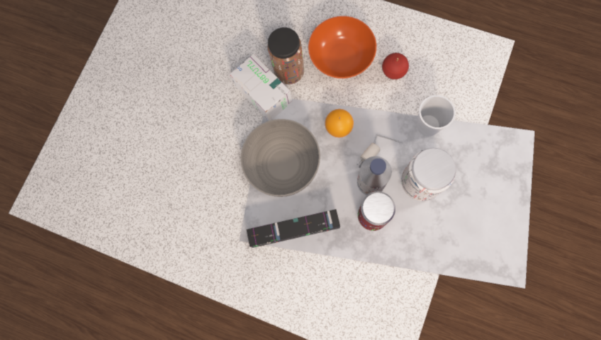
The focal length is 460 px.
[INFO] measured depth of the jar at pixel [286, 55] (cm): 94.5
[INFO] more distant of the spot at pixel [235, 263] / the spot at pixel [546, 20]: spot at pixel [546, 20]
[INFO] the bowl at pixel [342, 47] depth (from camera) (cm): 109.3
